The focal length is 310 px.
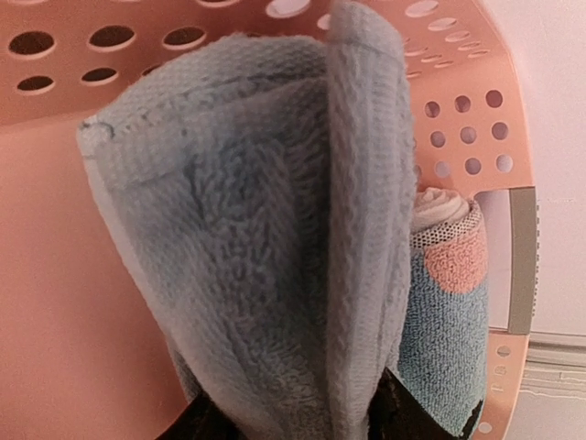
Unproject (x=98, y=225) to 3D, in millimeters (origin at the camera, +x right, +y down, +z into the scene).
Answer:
(-57, 2, 76)

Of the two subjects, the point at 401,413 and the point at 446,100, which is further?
the point at 446,100

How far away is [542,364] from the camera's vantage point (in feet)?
0.80

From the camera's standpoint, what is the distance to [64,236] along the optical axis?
0.227 ft

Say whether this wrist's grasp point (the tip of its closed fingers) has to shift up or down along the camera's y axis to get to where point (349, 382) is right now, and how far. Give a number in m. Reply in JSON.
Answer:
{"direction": "up", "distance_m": 0.020}

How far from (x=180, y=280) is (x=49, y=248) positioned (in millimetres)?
47

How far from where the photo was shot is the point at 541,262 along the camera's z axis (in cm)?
18.9

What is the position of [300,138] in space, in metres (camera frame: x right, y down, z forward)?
(0.001, -0.014, 0.054)

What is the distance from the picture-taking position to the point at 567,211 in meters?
0.14

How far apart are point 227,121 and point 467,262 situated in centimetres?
9.6

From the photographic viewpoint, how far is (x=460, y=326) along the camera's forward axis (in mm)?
106

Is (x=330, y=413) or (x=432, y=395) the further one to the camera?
(x=432, y=395)

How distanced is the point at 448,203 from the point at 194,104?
0.305 feet

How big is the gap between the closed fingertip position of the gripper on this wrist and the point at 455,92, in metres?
0.15

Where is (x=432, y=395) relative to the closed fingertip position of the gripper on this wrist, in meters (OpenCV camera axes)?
(0.055, 0.019, 0.014)

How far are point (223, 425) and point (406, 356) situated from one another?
73 millimetres

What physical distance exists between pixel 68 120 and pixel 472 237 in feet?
0.46

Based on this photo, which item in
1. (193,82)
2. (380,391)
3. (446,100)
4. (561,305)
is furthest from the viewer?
(561,305)

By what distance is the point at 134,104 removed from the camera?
0.05 m

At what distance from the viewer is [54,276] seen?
0.07 meters

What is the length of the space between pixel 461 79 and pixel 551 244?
0.14 meters

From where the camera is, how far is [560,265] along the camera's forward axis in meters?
0.18

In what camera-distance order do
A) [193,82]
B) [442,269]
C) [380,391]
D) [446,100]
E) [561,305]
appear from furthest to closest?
[561,305], [446,100], [442,269], [380,391], [193,82]

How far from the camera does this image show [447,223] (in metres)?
0.10

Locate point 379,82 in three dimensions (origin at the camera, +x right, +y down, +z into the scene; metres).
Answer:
(0.015, -0.024, 0.050)

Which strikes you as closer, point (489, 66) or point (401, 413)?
point (401, 413)

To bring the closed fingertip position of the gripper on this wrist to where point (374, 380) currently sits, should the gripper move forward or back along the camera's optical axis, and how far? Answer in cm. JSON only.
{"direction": "back", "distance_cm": 2.8}
